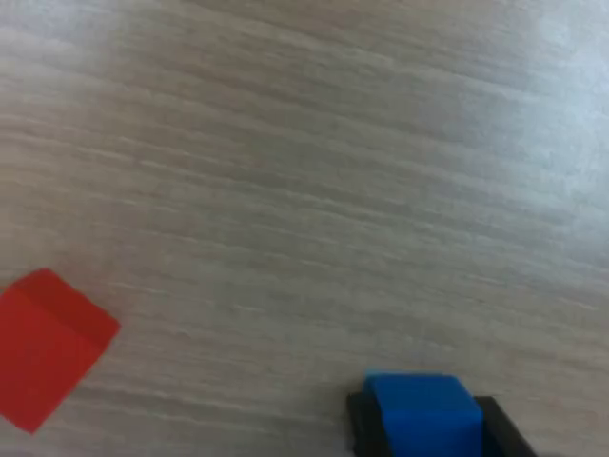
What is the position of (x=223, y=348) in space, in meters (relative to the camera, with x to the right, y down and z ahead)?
(-0.022, 0.033, 0.162)

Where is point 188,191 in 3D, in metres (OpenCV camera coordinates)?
(-0.031, -0.010, 0.157)

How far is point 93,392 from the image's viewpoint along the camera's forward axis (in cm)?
15.9

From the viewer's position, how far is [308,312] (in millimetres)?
164

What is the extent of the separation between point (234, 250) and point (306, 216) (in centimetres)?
2.2

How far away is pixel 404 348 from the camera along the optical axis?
16.9cm

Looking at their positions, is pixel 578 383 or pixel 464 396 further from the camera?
pixel 578 383

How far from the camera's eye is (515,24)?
0.163 m

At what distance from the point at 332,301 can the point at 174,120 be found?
0.066 metres

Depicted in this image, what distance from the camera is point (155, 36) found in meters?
0.152

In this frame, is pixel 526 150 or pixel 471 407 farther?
pixel 526 150

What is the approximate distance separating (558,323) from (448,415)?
53mm

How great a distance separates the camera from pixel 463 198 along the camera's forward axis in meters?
0.166

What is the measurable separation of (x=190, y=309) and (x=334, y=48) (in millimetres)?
81

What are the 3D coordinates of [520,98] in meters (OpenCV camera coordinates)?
(0.061, -0.037, 0.166)

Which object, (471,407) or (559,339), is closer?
(471,407)

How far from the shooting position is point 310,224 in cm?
16.2

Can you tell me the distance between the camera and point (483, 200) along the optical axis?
16.7cm

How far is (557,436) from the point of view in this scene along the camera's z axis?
17.8 cm

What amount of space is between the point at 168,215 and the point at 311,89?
0.051 m

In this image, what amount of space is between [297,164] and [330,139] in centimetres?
1.1
